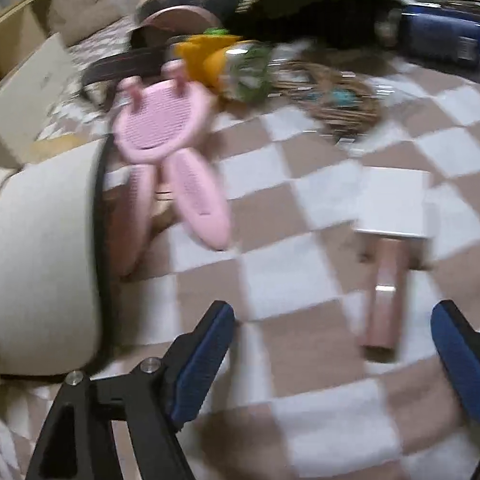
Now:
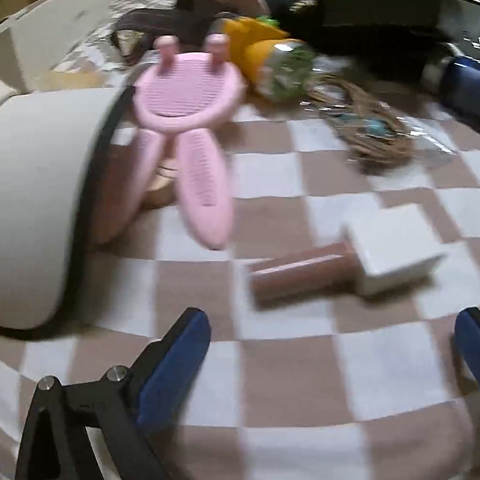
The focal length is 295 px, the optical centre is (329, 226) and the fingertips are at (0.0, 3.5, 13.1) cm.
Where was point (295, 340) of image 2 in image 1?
[305, 310]
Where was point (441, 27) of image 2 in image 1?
out of view
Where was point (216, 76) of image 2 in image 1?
[183, 98]
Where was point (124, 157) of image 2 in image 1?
[123, 195]
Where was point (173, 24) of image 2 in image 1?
[131, 63]
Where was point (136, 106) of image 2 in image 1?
[121, 147]
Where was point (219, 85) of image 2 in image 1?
[188, 106]
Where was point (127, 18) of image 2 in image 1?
[90, 72]
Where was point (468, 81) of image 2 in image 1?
[419, 27]
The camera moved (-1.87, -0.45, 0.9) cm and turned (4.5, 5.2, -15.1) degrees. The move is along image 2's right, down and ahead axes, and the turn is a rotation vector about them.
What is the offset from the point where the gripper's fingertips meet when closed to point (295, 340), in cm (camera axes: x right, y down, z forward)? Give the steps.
In image 1: (305, 310)
Lens distortion: small
With the camera's turn undone = (305, 310) rotated by (-4.5, -5.2, 15.1) degrees = (252, 324)
Disparity in x = 252 − 295 = -43 px
Pixels from centre = 252 − 329 = -77 px
Depth = (focal length × move right − pixels from centre × move ahead) ÷ disparity = (295 × (-1.87) − (-77) × 0.9) ÷ (-43) = (-551.65 − (-69.3)) ÷ (-43) = -482.35 ÷ (-43) = 11.2 cm
Right of the camera ≈ -1.4 cm
Down from the camera ≈ 4.6 cm
Offset = (right, down, depth) − fingertips = (-1.4, 4.6, 11.2) − (0.0, 3.5, 13.1) = (-1.4, 1.1, -1.9) cm
If I closed now, would that point be between the fingertips? yes
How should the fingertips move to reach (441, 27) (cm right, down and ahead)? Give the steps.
In image 1: out of view, so can't triangulate
Estimated depth ≈ 16.7 cm
Right of the camera ≈ 8.1 cm
Down from the camera ≈ -14.5 cm
Offset = (right, down, depth) − fingertips = (8.1, -14.5, 16.7) − (0.0, 3.5, 13.1) = (8.1, -18.0, 3.6) cm
If I closed now, would that point be between the fingertips? no
